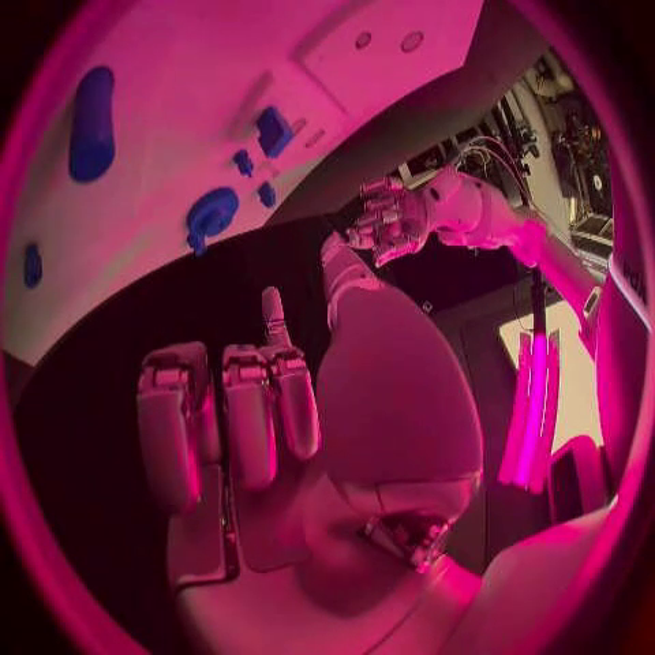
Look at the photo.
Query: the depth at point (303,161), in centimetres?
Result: 19.9
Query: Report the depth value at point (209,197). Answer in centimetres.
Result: 14.2
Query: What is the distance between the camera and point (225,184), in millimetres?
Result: 150
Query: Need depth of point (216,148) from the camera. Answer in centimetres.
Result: 10.0
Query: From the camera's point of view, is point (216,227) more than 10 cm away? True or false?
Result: True
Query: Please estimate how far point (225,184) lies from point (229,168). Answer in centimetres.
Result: 2.1
